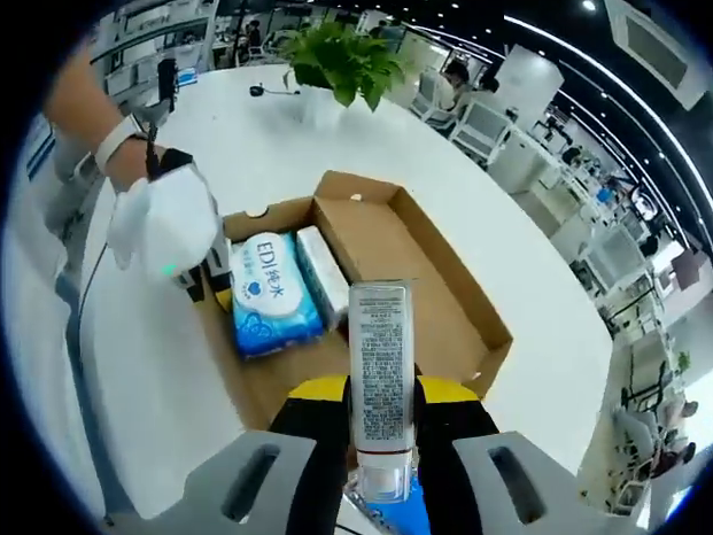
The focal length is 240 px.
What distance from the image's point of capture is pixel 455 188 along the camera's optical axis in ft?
1.99

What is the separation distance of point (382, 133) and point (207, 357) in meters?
0.76

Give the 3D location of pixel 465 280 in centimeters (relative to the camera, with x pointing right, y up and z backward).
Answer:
(15.3, -1.8, -31.7)

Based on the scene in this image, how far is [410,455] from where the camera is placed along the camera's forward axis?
8.8 centimetres

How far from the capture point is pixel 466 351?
26.3 centimetres

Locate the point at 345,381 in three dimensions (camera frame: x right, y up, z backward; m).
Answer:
(-0.005, -0.048, -0.095)

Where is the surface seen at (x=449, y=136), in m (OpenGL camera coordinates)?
(0.961, 1.402, -2.166)

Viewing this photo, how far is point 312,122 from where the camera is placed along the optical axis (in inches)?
23.90

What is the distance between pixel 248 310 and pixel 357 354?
17.7cm

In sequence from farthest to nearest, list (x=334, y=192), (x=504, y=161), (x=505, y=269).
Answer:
1. (x=504, y=161)
2. (x=505, y=269)
3. (x=334, y=192)

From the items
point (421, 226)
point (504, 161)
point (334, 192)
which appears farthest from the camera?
point (504, 161)

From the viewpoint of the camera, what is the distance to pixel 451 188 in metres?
0.60

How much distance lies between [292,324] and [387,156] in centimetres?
53.0

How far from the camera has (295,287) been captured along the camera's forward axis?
256mm

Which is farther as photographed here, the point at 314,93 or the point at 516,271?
the point at 314,93

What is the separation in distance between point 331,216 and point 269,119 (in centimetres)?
53.5

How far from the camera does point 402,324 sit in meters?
0.10

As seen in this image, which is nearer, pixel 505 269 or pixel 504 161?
pixel 505 269

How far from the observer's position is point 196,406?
20.1 centimetres

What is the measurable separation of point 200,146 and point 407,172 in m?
0.54

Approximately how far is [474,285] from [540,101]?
5.44 meters

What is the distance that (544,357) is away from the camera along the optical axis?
35.1 cm

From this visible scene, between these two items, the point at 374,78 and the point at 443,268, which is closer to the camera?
the point at 443,268
